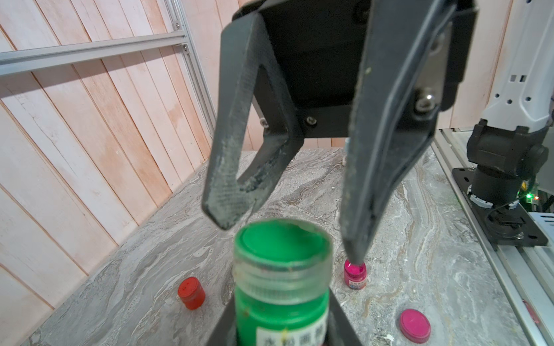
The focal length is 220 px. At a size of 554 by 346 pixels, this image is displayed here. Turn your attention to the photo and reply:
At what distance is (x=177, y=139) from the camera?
692 mm

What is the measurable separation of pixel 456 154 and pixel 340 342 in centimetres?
63.7

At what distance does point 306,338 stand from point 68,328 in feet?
1.678

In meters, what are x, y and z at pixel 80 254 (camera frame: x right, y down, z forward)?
(-0.402, 0.156, 0.467)

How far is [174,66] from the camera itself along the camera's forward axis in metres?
0.677

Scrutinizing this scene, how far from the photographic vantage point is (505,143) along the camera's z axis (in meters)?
0.322

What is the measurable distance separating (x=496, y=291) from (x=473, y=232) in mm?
99

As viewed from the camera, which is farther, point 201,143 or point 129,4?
point 201,143

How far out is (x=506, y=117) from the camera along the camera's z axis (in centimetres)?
31.4

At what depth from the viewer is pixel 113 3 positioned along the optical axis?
523mm

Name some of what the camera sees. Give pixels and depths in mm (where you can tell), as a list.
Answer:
- green lid (281, 243)
- red capped jar (191, 292): 345 mm
- green paint jar (281, 307)

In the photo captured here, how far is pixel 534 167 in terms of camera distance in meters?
0.319

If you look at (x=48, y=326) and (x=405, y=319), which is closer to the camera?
(x=405, y=319)

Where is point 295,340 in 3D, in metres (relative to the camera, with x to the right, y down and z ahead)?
(0.005, 0.044, 0.063)

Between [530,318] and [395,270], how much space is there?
14.5 centimetres

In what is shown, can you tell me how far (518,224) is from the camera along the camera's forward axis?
335 millimetres

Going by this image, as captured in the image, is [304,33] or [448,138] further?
[448,138]

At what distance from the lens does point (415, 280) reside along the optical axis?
32.3 centimetres
